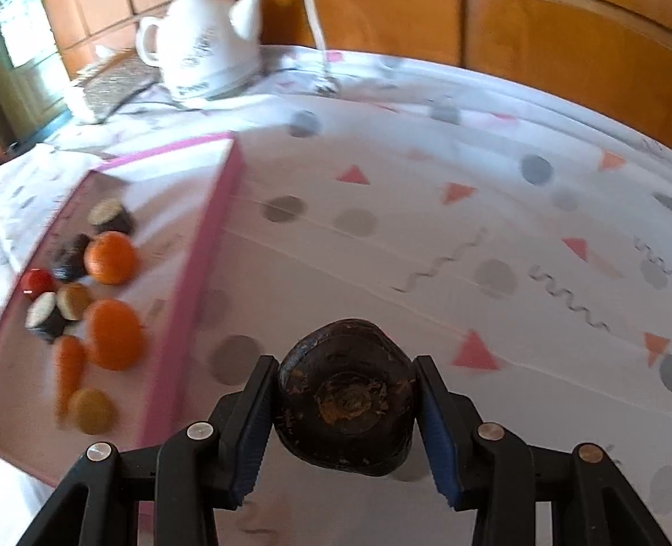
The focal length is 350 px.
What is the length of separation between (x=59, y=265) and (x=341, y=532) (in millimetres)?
271

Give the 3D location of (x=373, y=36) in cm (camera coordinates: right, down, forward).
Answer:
(4.8, -31.7, 39.2)

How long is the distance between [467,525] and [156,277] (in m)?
0.240

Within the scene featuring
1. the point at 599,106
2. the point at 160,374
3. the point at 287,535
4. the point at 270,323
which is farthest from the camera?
the point at 599,106

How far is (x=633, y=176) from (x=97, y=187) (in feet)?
1.741

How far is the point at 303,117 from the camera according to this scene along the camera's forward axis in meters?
0.319

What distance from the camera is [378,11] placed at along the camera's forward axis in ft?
1.178

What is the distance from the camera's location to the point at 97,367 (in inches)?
7.16

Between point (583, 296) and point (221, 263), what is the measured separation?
24.3cm

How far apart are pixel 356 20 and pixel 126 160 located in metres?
0.341

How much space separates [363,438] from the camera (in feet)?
0.302

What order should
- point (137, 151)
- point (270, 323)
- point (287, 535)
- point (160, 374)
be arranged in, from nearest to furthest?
point (287, 535), point (160, 374), point (270, 323), point (137, 151)

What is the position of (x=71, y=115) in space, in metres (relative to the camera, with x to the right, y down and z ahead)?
(-0.657, -0.386, 0.622)

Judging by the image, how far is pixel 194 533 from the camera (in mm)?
45

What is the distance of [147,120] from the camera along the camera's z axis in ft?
1.367

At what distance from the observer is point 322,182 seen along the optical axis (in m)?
0.273

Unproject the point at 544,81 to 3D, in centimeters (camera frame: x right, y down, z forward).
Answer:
(24.2, -22.3, 31.1)

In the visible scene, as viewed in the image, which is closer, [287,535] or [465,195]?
[287,535]

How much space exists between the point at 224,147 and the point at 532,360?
0.967 feet

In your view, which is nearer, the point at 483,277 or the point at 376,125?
the point at 483,277

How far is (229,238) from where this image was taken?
0.242 metres

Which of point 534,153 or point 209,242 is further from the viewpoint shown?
point 534,153

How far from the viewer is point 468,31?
0.324 meters
